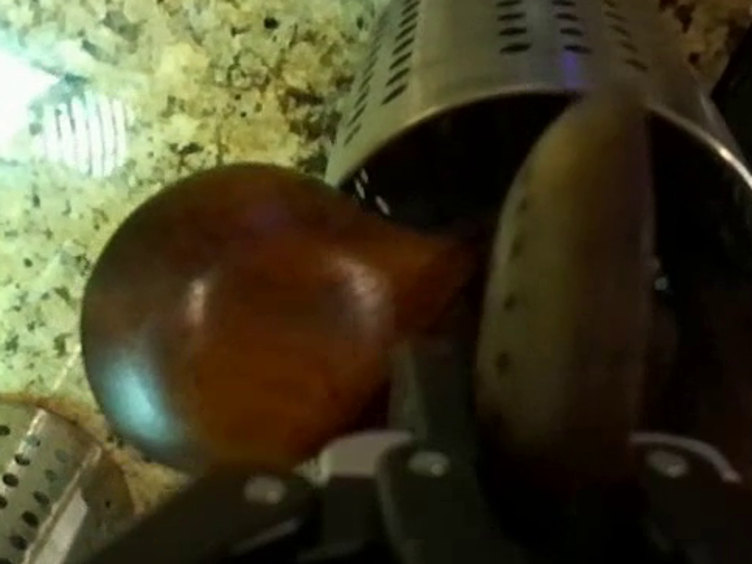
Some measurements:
breadth of the round spoon seen at 247,314	6.8 cm
farther of the round spoon seen at 247,314 and the canister seen at 527,25	The canister
